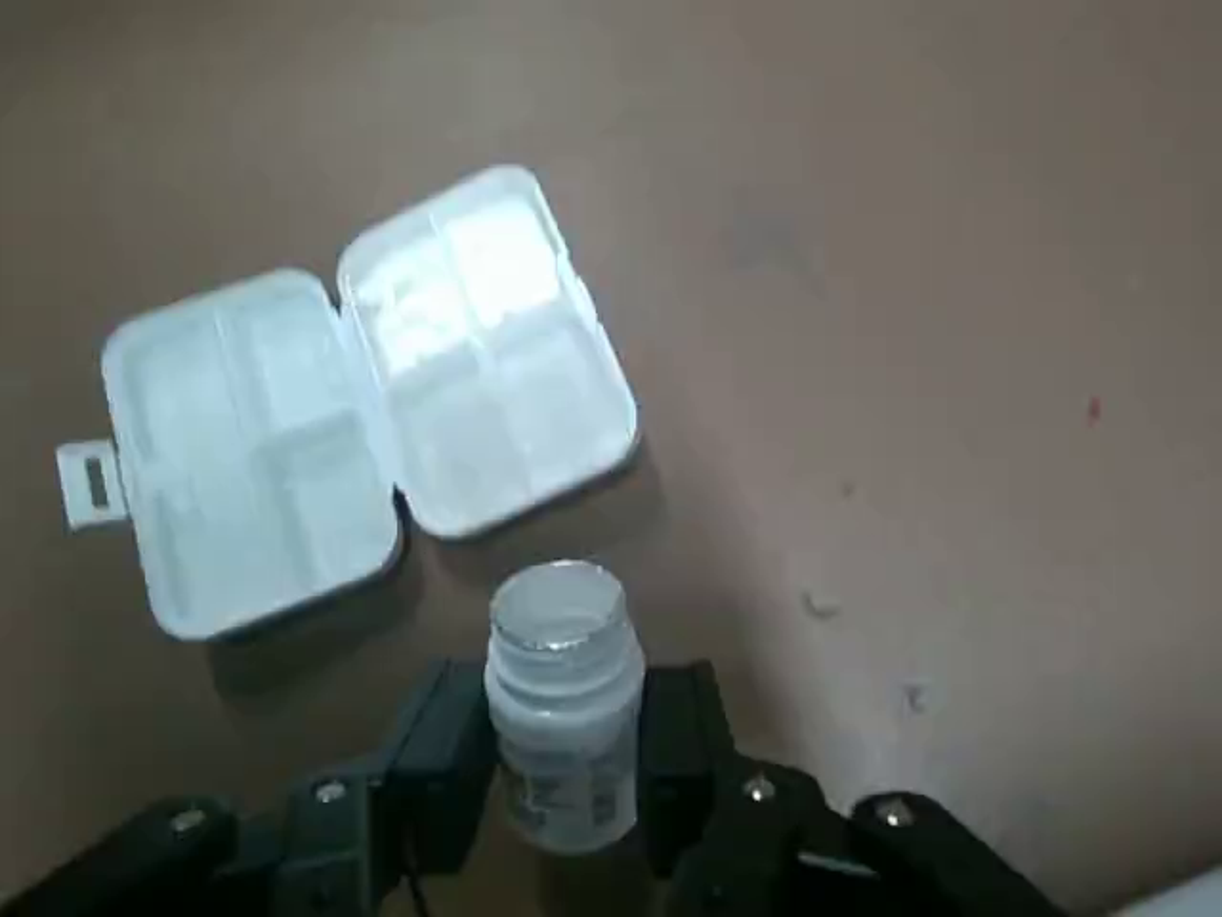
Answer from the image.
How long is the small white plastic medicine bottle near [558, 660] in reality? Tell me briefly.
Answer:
My estimate is 5.9 cm.
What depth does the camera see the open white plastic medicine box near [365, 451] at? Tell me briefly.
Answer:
I'd estimate 23.0 cm.
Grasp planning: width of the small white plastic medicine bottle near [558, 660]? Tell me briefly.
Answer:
I'd put it at 2.6 cm.
